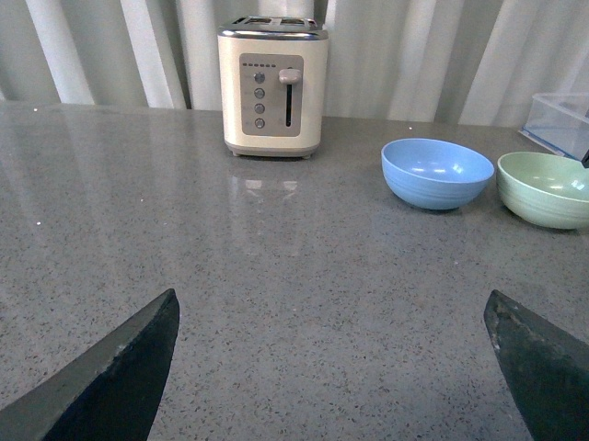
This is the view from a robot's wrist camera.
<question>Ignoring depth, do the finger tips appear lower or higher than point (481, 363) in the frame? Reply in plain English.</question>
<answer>The finger tips are higher in the frame.</answer>
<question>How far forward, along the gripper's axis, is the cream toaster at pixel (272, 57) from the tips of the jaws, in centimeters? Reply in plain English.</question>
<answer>For the fingertips to be even with the cream toaster at pixel (272, 57), the arm must advance 44.3 centimeters.</answer>
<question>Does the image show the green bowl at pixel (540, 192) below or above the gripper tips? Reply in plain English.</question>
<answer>In the image, the green bowl at pixel (540, 192) is above the gripper tips.</answer>
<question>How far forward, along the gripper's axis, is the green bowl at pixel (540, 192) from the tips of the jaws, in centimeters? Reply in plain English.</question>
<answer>For the fingertips to be even with the green bowl at pixel (540, 192), the arm must advance 27.6 centimeters.</answer>
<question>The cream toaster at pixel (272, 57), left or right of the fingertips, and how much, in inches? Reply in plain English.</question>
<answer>The left-right offset of the cream toaster at pixel (272, 57) with respect to the end effector is 1.4 inches to the left.</answer>
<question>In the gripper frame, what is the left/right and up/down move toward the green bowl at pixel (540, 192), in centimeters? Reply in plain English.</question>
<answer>In the tool frame, pointing the fingers straight at the green bowl at pixel (540, 192) calls for a shift of 25.4 centimeters to the right and 9.4 centimeters down.</answer>
